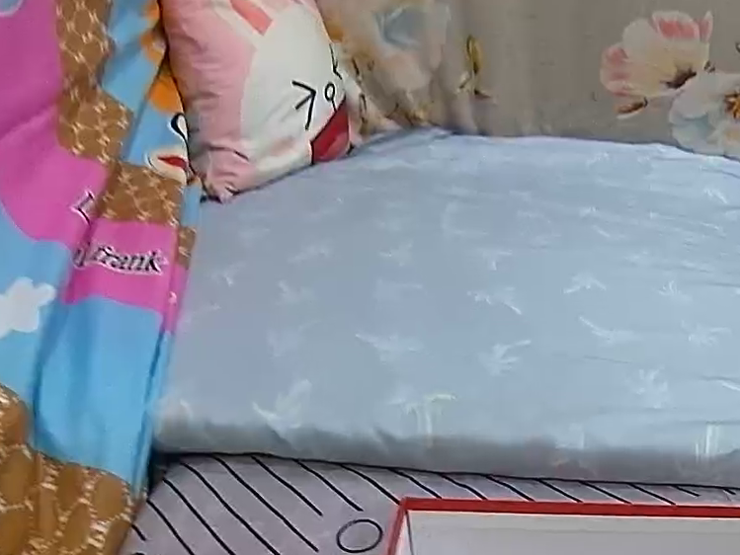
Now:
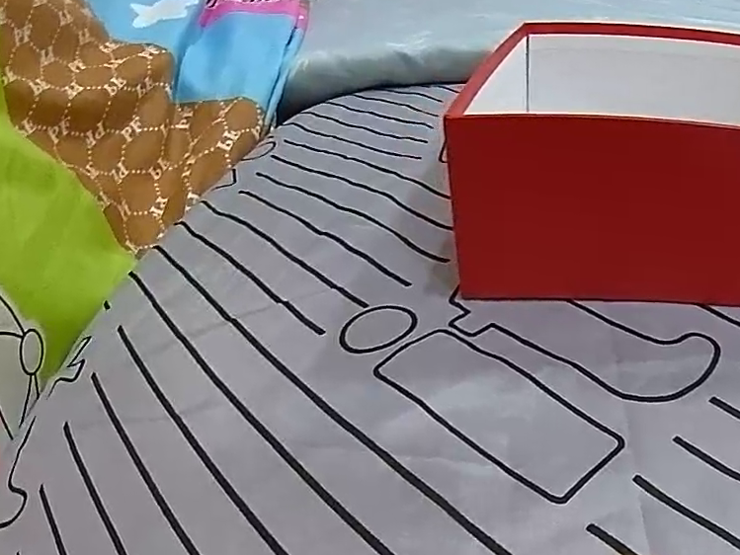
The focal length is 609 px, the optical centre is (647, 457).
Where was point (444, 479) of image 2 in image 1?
out of view
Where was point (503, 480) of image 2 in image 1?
out of view
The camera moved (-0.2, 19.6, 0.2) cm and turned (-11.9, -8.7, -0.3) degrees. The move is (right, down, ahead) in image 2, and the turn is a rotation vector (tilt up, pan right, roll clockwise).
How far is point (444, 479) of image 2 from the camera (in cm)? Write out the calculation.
In image 1: out of view, so can't triangulate
Estimated depth ≈ 14.8 cm
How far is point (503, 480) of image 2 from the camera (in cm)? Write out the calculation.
In image 1: out of view, so can't triangulate
Estimated depth ≈ 15.0 cm
